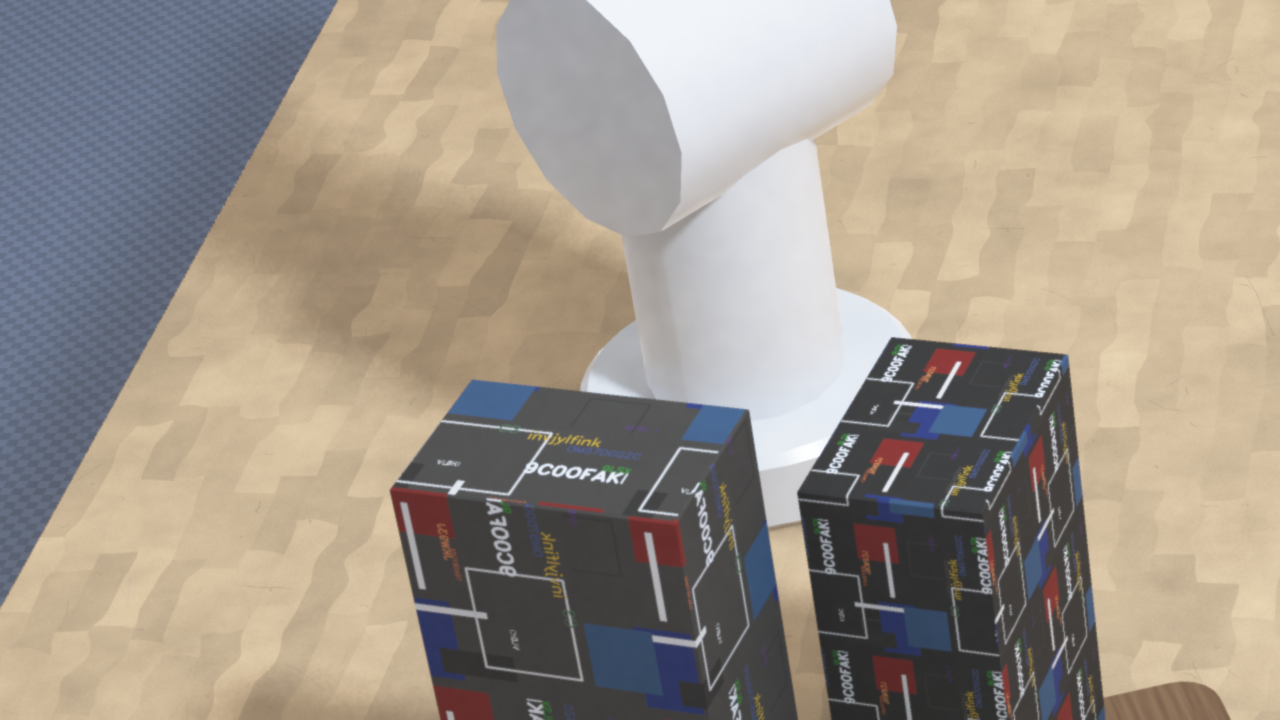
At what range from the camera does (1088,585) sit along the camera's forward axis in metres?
1.347

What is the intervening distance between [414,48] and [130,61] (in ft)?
5.218

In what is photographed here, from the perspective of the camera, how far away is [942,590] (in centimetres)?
125.4

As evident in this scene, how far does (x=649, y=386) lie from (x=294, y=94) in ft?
1.317

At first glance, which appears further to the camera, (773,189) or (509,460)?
(773,189)

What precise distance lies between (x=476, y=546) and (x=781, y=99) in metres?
0.280

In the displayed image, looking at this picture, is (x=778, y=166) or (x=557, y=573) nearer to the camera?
(x=557, y=573)

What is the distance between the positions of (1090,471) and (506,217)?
353 millimetres

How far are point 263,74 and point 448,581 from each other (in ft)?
7.181

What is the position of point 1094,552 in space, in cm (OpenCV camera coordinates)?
(17.5, 7.4, 147.4)

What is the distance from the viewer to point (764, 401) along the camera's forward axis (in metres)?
1.517

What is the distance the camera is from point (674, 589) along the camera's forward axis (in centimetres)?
121.1

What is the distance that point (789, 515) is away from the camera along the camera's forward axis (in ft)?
4.959

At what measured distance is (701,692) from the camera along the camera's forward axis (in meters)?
1.232

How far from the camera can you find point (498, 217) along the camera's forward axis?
1755 millimetres

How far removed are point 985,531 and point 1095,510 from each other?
0.891 feet

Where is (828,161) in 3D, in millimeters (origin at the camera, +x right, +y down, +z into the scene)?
(86, -91, 1754)

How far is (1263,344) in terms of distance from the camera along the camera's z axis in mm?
1577

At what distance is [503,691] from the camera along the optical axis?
1.267 m

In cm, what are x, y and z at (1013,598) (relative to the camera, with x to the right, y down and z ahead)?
(12.4, 7.9, 126.8)
